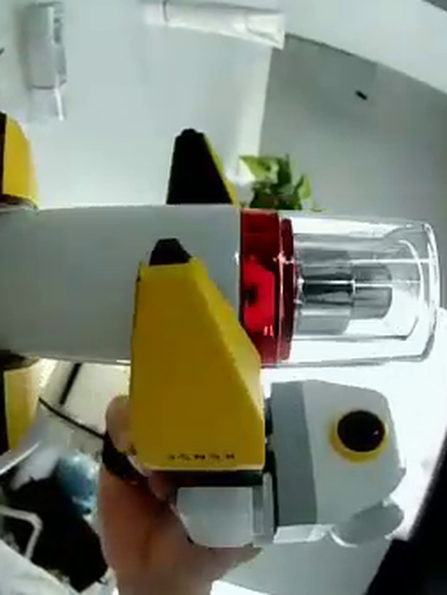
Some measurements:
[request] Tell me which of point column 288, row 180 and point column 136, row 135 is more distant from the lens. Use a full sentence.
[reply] Looking at point column 288, row 180 and point column 136, row 135, the one further back is point column 288, row 180.
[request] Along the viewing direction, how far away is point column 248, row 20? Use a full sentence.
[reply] The photo places point column 248, row 20 at a depth of 34.7 cm.
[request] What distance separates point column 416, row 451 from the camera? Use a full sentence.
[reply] The range from the camera to point column 416, row 451 is 229.9 cm.
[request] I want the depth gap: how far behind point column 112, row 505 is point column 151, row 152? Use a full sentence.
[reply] The depth of point column 151, row 152 exceeds that of point column 112, row 505 by 42.2 cm.
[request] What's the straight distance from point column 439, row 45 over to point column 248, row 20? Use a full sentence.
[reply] Point column 248, row 20 lies at a distance from point column 439, row 45 of about 275.8 cm.
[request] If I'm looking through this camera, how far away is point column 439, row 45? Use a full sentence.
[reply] The camera's distance to point column 439, row 45 comes out to 197.6 cm.
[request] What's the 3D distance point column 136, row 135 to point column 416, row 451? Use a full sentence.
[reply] In the real scene, point column 136, row 135 and point column 416, row 451 are separated by 271.4 cm, point to point.
